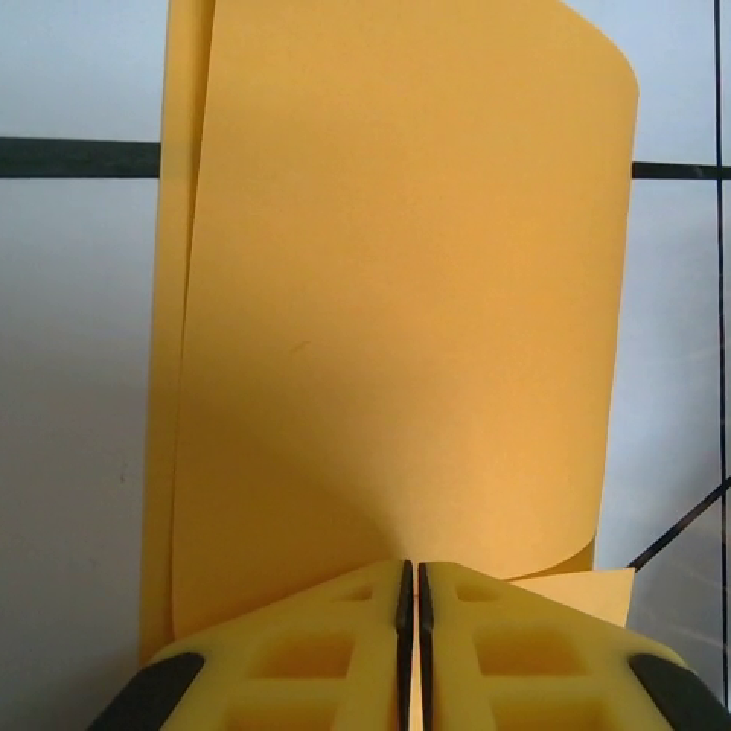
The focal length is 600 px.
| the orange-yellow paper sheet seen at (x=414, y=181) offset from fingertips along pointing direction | 3 cm. |
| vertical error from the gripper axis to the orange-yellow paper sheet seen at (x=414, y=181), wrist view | Up by 6 cm. |
